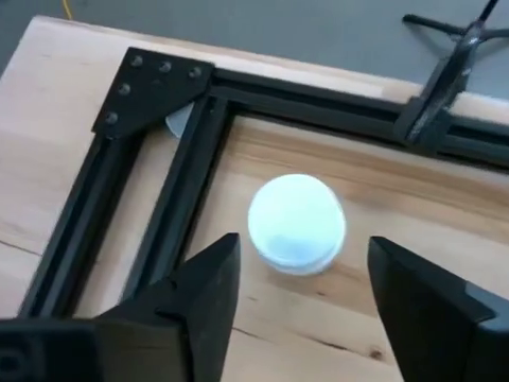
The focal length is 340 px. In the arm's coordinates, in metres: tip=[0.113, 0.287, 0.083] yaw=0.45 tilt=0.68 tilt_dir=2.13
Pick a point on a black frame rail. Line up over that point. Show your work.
Black frame rail: at (161, 81)
Where the gripper would land: (310, 261)
Error right in the image ≈ -0.086 m
Error up in the image ≈ 0.116 m
Image right, in the arm's axes = (cos(yaw), sin(yaw)) = (cos(0.45), sin(0.45)) = (0.900, 0.435)
Image up, in the arm's axes = (-sin(yaw), cos(yaw)) = (-0.435, 0.900)
Move = error right × image right + error up × image up = -0.086 × (0.900, 0.435) + 0.116 × (-0.435, 0.900) = (-0.128, 0.067) m
Target = tip + move = (0.113, 0.287) + (-0.128, 0.067) = (-0.015, 0.354) m
Length of the move = √((-0.128)² + 0.067²) = 0.144 m
Lined up before the move (within 0.02 m)? 0.144 ≥ 0.02, so no
